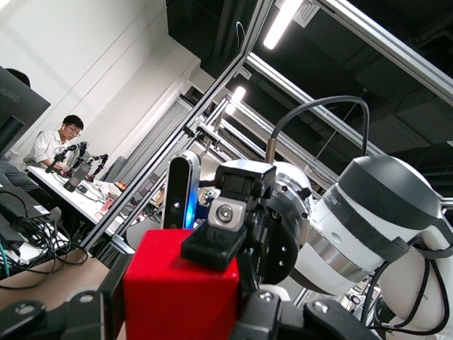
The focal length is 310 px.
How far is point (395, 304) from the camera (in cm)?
41.7
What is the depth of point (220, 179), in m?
0.160
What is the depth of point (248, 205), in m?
0.156
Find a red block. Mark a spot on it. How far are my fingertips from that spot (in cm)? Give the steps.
Where the fingertips would meet: pixel (183, 269), depth ~ 16.4 cm
Red block: pixel (178, 300), depth ~ 12.5 cm
Ahead = object depth - fingertip depth = 12.5 - 16.4 = -3.9 cm
Right of the fingertips ~ 0.0 cm
Down from the fingertips ~ -0.2 cm
Total distance = sqrt(ahead**2 + right**2 + down**2) = sqrt((-3.9)**2 + 0.0**2 + (-0.2)**2) = 3.9 cm
